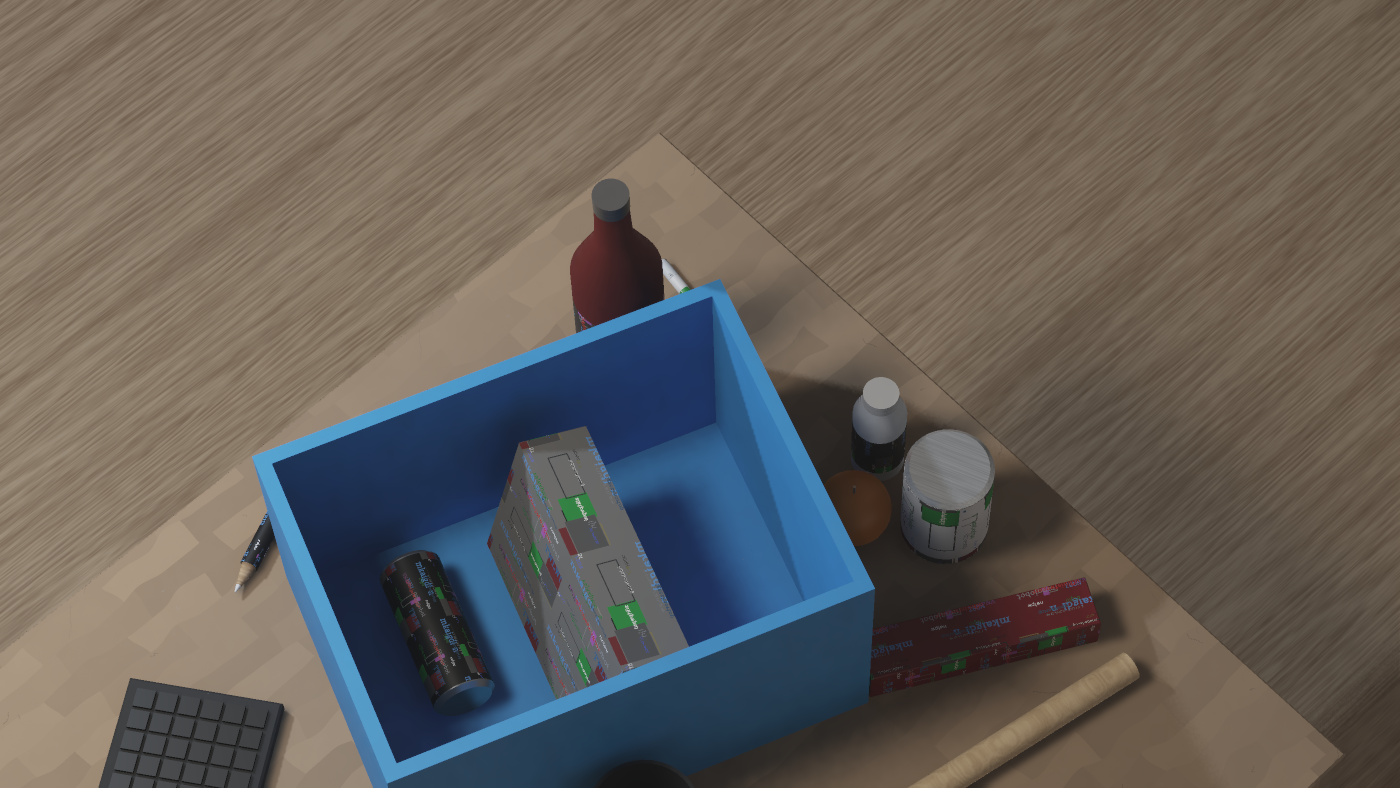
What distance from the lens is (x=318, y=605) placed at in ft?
8.79

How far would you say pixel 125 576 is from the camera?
9.638 feet

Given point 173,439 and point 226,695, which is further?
point 173,439

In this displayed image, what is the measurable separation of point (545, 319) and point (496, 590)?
264mm

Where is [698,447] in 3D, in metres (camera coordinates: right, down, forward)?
(-0.001, 0.046, 2.982)

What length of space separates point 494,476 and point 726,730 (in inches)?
11.83

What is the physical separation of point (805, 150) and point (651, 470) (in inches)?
51.68

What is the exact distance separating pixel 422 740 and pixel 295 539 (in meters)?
0.24

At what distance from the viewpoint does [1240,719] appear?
285.7 cm

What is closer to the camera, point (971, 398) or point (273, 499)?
point (273, 499)

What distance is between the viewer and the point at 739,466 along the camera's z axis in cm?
296.4

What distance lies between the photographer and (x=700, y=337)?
2853 millimetres

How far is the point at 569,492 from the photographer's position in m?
2.78

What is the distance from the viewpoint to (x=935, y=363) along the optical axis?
13.390ft

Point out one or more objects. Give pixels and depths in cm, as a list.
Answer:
- can (436,633): 284.6 cm
- bottle (879,429): 289.1 cm

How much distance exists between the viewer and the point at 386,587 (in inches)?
113.53

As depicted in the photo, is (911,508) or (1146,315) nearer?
(911,508)

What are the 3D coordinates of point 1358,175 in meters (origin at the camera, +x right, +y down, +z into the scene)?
(0.790, -0.262, 4.193)
